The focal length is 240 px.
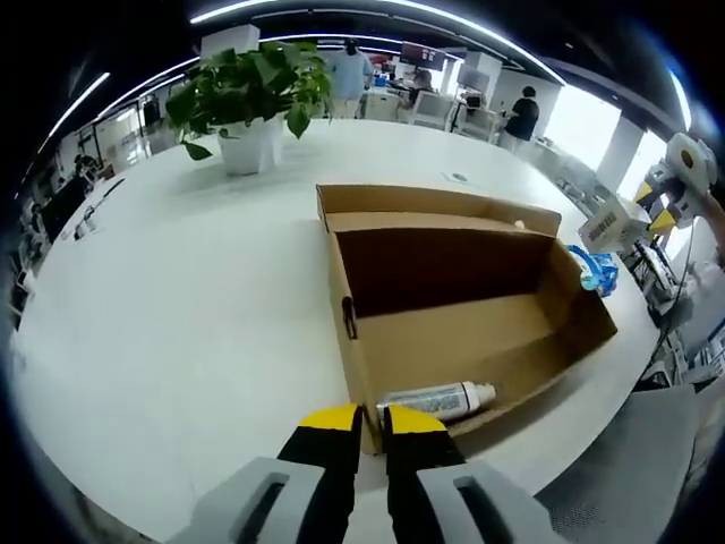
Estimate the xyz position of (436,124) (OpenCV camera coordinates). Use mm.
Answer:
(702, -1903, 2090)

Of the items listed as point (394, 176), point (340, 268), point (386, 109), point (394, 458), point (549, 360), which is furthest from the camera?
point (386, 109)

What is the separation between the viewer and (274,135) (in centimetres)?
37.3

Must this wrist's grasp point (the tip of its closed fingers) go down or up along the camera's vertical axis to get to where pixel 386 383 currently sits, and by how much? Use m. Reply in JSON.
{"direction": "down", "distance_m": 0.026}

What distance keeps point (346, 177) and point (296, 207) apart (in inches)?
5.57

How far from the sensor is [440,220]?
32.7cm

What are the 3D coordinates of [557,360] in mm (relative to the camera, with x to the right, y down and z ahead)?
(236, 84, 231)

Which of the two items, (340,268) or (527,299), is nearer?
(340,268)

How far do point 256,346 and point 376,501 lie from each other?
0.17m

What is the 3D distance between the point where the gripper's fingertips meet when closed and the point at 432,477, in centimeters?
7.6

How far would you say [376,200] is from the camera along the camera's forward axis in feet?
1.03

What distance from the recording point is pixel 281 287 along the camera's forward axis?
248mm

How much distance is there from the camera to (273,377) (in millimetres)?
189

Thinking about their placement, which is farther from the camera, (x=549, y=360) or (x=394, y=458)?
(x=549, y=360)

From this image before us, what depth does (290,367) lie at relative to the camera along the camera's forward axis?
0.20 meters

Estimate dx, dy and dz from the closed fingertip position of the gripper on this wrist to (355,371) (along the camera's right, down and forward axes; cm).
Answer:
(-0.7, -0.9, 0.1)

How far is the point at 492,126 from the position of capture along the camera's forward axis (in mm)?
2253

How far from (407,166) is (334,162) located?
6.68 inches

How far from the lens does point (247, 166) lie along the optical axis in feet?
1.28

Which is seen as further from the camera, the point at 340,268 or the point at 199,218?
the point at 199,218

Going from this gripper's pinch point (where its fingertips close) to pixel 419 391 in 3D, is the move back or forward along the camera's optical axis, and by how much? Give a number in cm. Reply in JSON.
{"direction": "forward", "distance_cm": 4.7}

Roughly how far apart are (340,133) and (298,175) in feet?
1.16

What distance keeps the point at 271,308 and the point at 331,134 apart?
0.64 m

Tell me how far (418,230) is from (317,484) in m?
0.19

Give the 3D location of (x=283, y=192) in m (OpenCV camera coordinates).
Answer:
(-0.157, -0.180, 0.369)

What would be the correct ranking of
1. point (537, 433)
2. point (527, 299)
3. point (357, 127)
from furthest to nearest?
1. point (357, 127)
2. point (527, 299)
3. point (537, 433)

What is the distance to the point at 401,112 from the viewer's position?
2.18 meters
